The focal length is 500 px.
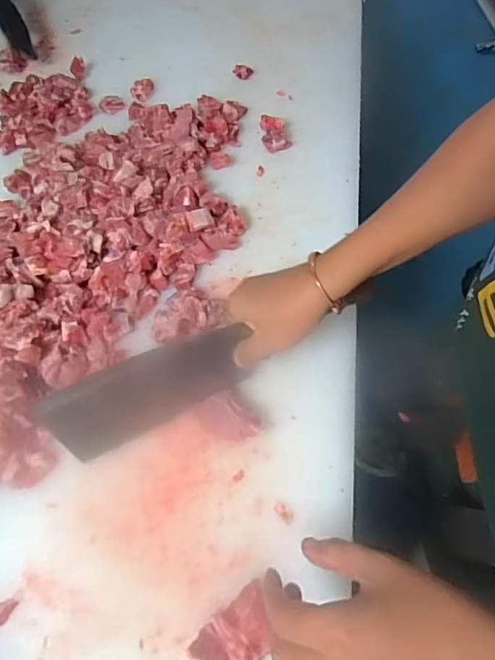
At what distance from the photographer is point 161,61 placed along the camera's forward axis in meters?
0.81

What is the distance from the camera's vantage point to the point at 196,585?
528 millimetres

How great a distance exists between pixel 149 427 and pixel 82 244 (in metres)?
0.23

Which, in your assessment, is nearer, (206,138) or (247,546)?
(247,546)

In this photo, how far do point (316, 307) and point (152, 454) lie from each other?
0.806 ft

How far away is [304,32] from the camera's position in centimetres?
82.1

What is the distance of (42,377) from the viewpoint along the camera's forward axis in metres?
0.59

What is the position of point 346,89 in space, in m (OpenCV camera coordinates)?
(0.165, -0.409, 0.752)

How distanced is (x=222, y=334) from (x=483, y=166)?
0.28 m

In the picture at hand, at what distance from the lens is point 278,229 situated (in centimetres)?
66.4

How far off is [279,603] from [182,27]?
0.90m

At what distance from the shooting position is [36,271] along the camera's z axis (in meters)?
0.62

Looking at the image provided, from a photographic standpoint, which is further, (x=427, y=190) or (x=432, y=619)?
(x=427, y=190)

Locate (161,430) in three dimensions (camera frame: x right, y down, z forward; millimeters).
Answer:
(-92, 88, 588)

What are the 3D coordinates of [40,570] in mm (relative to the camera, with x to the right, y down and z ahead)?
(-191, 201, 548)

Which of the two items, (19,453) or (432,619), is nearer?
(432,619)

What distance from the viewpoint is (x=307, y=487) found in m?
0.55

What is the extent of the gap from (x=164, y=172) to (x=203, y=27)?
0.40 metres

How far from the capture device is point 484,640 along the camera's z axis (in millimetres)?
354

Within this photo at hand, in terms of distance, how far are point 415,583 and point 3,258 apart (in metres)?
0.56

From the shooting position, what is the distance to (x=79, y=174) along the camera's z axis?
2.238 ft

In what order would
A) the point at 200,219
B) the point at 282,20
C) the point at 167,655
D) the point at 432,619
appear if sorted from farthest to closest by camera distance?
the point at 282,20
the point at 200,219
the point at 167,655
the point at 432,619

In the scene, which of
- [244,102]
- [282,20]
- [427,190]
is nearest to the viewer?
[427,190]
